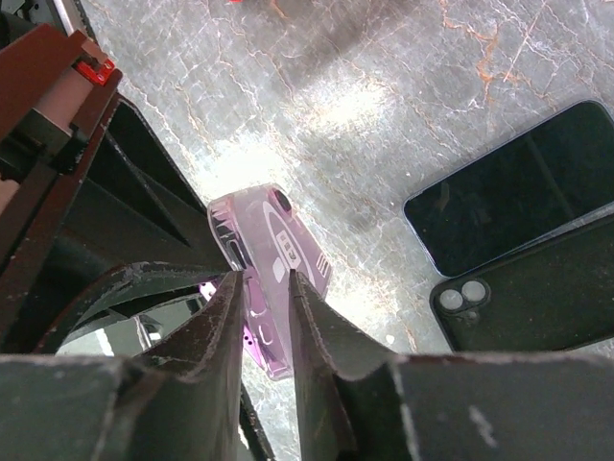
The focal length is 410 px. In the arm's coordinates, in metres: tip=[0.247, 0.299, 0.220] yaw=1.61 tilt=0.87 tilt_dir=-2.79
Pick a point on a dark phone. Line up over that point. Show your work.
Dark phone: pixel (567, 167)
Spot straight below the gripper: (276, 276)
Gap right in the picture ~ 0.146 m
Gap up in the picture ~ 0.050 m
Picture right, in the arm's axes = (cos(yaw), sin(yaw)) = (cos(1.61), sin(1.61)) = (-0.039, 0.999)
Picture up, in the arm's axes = (-sin(yaw), cos(yaw)) = (-0.999, -0.039)
Move = gap right * picture right + gap up * picture up = 0.146 * (-0.039, 0.999) + 0.050 * (-0.999, -0.039) = (-0.056, 0.144) m
Goal = tip + move = (0.247, 0.299) + (-0.056, 0.144) = (0.191, 0.443) m
Length of the move = sqrt((-0.056)**2 + 0.144**2) = 0.155 m
Lined up already (within 0.02 m)? 0.155 >= 0.02, so no
